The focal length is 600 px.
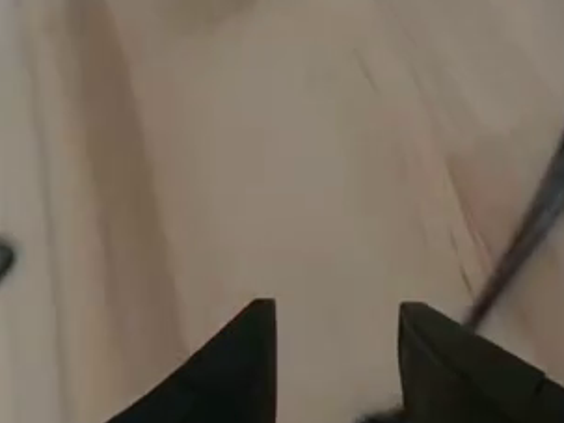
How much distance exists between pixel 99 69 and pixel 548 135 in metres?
0.198

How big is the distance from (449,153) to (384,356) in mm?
77

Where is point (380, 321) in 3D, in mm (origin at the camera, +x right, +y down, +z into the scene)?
(34, 37, 203)

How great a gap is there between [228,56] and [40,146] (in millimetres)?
95

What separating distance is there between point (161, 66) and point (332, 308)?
14.0cm

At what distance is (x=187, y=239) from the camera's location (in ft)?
0.777

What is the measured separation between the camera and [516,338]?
18.8 cm

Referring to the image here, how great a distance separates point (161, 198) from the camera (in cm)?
24.8

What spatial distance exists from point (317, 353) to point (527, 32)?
145mm

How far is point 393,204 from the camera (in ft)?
0.715

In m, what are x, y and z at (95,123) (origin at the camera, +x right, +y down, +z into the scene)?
(-0.083, -0.039, 0.273)

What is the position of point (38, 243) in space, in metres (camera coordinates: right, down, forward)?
(-0.103, 0.014, 0.257)

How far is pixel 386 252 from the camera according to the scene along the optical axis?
0.212 metres

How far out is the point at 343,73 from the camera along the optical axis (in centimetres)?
24.6

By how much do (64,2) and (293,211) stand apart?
17.7cm

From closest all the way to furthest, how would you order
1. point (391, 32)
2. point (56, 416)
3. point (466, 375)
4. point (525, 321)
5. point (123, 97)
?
1. point (466, 375)
2. point (525, 321)
3. point (56, 416)
4. point (391, 32)
5. point (123, 97)

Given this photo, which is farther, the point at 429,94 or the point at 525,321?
the point at 429,94

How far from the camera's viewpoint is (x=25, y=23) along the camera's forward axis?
0.314 m

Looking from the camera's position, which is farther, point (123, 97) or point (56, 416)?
point (123, 97)

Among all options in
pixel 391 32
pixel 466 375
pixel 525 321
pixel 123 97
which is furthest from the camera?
pixel 123 97

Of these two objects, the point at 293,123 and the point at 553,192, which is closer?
the point at 553,192

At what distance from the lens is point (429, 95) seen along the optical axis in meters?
0.231

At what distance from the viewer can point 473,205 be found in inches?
8.23
